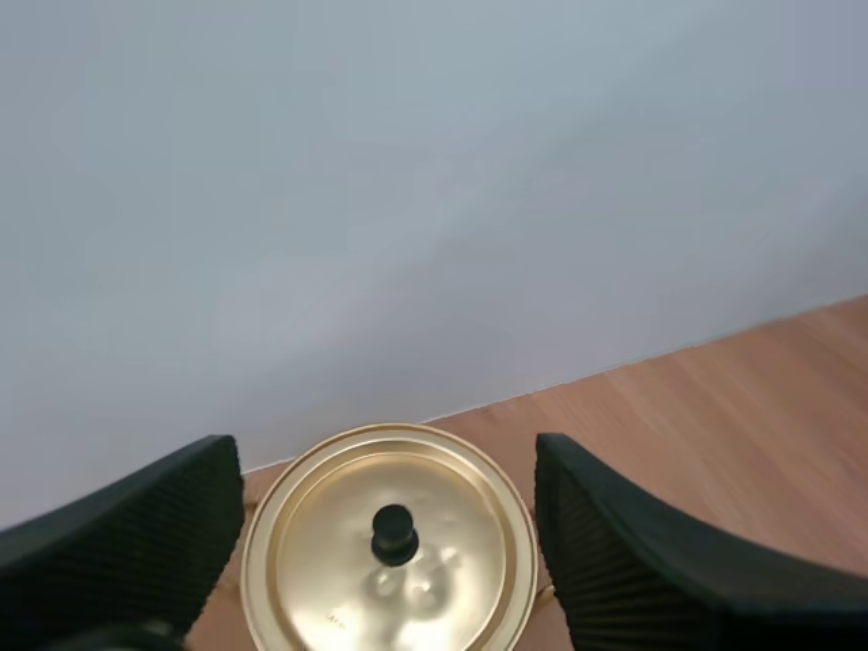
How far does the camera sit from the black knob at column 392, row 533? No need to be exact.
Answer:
11in
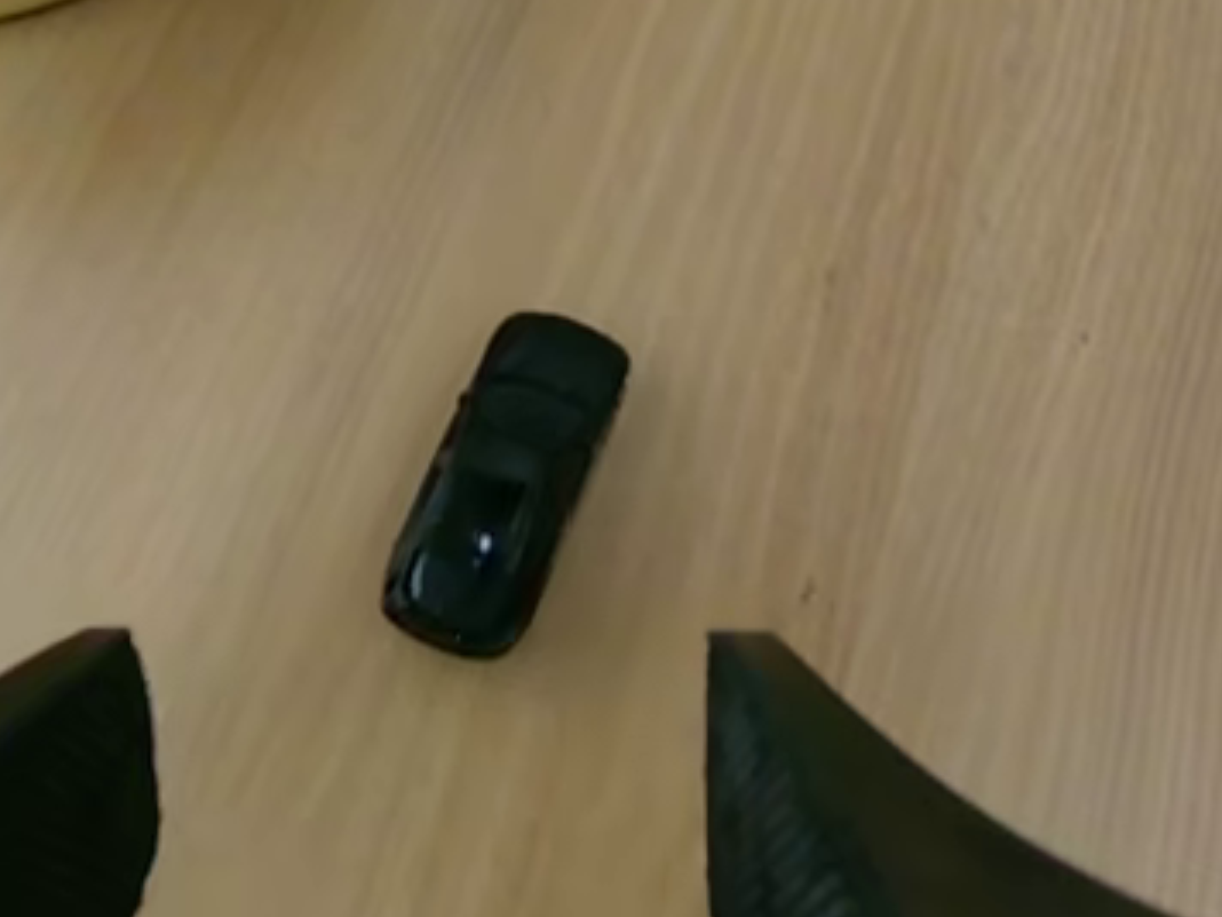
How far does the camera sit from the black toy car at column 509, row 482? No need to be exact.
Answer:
9in
